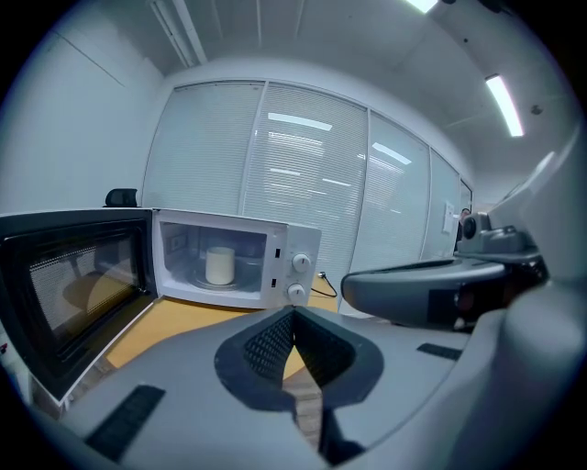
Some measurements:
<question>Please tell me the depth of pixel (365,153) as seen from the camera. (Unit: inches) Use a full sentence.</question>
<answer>Along the camera's viewing axis, pixel (365,153) is 47.2in out.</answer>
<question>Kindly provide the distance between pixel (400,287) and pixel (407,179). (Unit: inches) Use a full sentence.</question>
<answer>A straight line from pixel (400,287) to pixel (407,179) would be 76.1in long.</answer>
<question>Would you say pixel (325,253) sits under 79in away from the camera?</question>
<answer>yes</answer>
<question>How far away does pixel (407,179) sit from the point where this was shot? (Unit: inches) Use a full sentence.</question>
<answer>The camera sees pixel (407,179) at a depth of 51.7in.</answer>
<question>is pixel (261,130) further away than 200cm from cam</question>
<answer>no</answer>
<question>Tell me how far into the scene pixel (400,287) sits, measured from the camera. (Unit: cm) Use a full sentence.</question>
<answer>Seen from the camera, pixel (400,287) lies at a depth of 6.9cm.</answer>
